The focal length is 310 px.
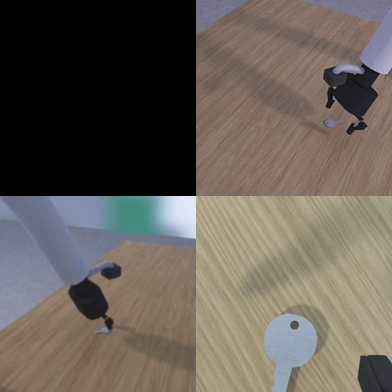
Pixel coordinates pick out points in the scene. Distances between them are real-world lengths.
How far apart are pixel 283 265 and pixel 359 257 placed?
35 millimetres

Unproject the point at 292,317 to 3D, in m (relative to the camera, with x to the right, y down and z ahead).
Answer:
(0.000, 0.010, 0.140)

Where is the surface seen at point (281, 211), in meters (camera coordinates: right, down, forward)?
(-0.006, -0.038, 0.146)

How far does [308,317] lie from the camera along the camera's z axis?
0.471ft

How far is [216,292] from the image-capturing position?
5.65 inches

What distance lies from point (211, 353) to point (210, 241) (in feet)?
0.171

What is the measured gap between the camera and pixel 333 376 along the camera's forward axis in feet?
0.466

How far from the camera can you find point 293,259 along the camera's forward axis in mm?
145

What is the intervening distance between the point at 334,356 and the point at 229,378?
4.9cm

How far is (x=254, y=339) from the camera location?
14.2cm

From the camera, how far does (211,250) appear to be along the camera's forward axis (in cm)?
14.5

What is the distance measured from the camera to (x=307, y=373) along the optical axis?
0.466 ft

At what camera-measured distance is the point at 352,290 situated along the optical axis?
14.5 cm

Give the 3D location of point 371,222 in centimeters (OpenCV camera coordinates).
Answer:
(3.5, -3.3, 14.7)

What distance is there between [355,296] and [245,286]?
5.0 centimetres

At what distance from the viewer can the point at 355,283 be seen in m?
0.145

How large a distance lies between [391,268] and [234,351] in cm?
8.0
